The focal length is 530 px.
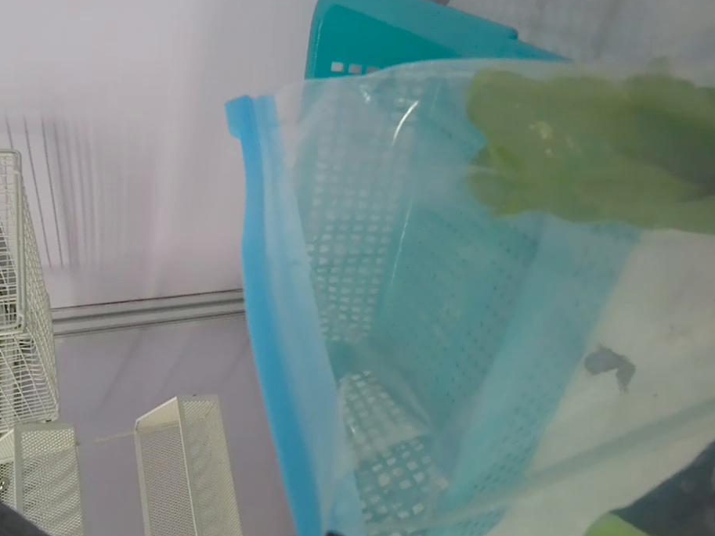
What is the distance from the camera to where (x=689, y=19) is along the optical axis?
0.265m

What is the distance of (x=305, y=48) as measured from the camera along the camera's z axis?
1.479 ft

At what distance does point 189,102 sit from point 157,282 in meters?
0.348

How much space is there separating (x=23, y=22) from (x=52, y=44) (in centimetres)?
2.4

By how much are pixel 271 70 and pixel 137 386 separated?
0.497m

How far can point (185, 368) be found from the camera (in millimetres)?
784

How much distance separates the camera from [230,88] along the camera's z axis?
0.463 m

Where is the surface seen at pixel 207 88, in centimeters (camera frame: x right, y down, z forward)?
(-13.5, -14.9, 45.4)

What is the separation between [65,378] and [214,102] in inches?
18.51

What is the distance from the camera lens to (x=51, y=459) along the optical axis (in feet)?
1.780

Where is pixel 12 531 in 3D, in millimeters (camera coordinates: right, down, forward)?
(-90, 64, 130)

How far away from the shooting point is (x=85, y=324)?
73.8 centimetres

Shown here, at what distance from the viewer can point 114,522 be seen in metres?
0.655

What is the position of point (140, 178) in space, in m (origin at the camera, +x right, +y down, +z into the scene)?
(-0.230, -0.089, 0.533)

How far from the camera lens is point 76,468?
56.3cm

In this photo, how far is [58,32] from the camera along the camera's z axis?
0.362m
